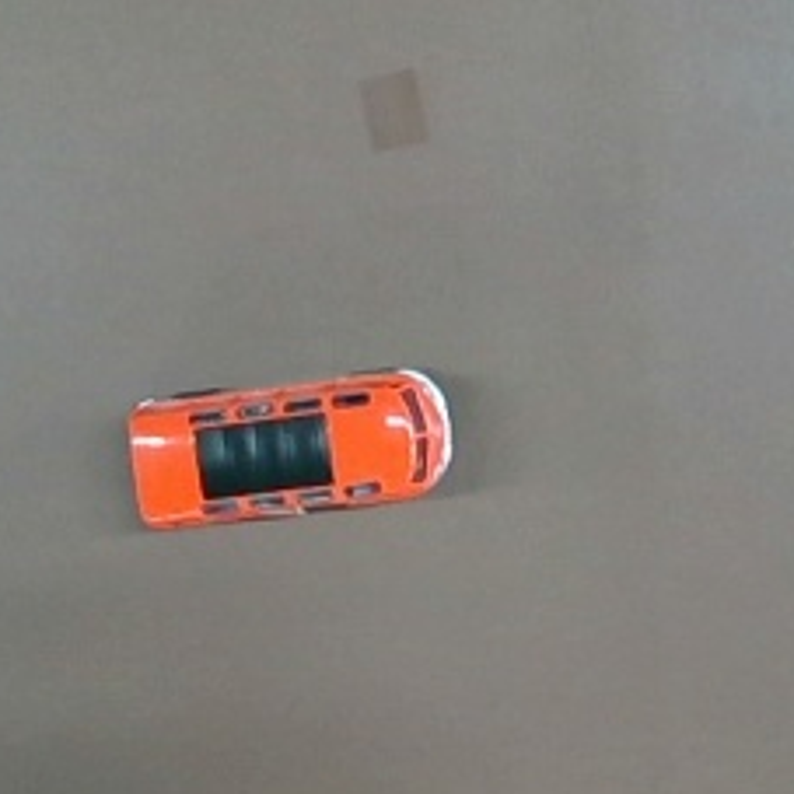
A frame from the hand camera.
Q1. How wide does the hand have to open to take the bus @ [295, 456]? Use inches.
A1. roughly 1.9 in

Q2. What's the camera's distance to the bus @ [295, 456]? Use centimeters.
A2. roughly 50.9 cm

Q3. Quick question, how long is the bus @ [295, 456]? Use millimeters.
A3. roughly 118 mm

